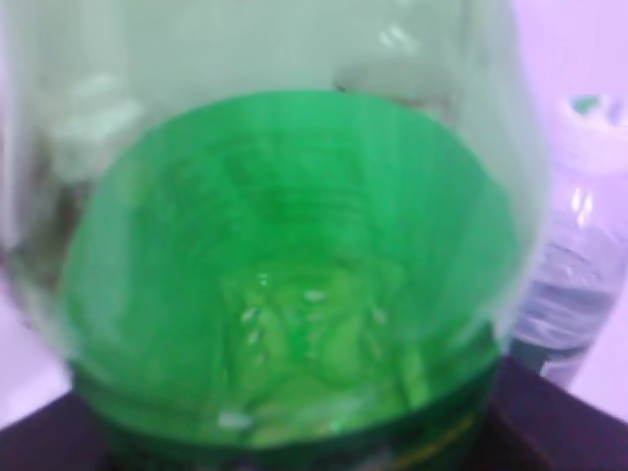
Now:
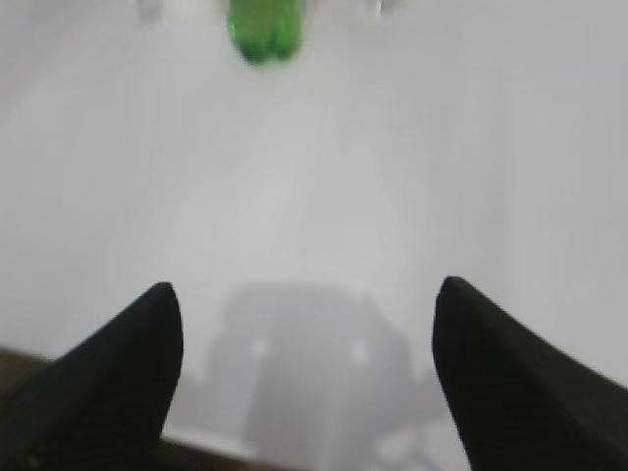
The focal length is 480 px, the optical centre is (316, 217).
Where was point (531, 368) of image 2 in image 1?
on the gripper
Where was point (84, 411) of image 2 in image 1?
on the gripper
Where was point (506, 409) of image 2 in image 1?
on the gripper
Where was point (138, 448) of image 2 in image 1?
on the gripper
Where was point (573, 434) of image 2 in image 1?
on the gripper
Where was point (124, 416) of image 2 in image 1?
on the gripper
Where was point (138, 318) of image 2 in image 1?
on the gripper
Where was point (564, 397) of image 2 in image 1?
on the gripper
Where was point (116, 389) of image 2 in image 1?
on the gripper
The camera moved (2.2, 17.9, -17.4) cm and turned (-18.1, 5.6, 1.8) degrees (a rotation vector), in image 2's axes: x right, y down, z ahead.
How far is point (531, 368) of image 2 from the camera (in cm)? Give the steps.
Same point in image 1: it moves with the camera, so can't triangulate
Depth ≈ 7.9 cm
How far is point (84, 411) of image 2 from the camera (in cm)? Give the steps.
Same point in image 1: it moves with the camera, so can't triangulate
Depth ≈ 7.2 cm
